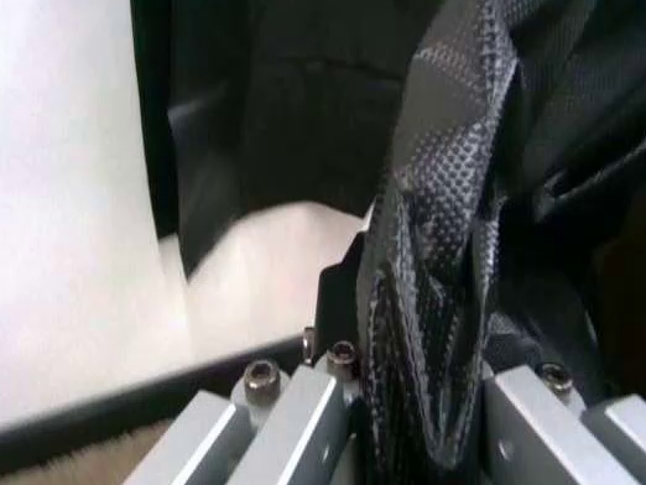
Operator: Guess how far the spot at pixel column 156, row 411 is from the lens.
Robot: approx. 47.0 cm
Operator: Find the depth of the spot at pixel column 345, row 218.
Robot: approx. 47.0 cm
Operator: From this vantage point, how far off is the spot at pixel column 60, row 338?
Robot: approx. 37.7 cm
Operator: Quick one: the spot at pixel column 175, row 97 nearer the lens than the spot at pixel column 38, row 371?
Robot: yes
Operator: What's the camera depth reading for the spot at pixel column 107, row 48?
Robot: approx. 29.6 cm
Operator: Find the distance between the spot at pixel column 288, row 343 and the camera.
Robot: approx. 52.0 cm
